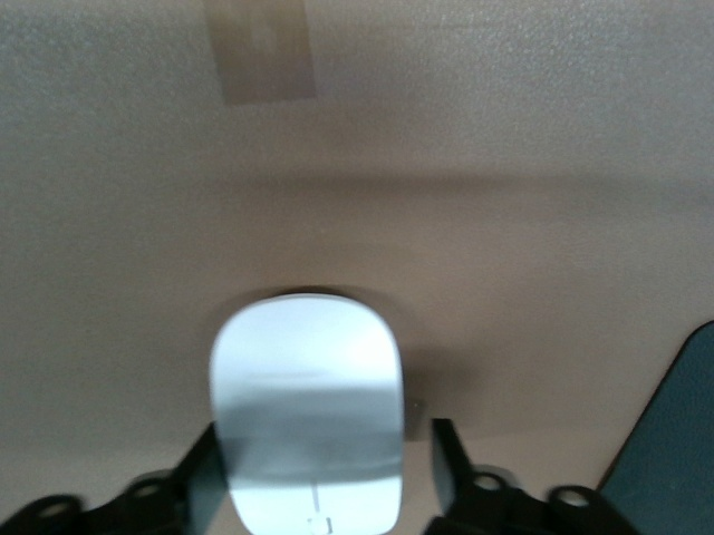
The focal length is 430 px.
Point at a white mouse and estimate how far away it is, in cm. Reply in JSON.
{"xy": [308, 396], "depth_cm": 13.4}
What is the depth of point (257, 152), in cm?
11.9
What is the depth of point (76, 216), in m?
0.125
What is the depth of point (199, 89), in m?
0.112
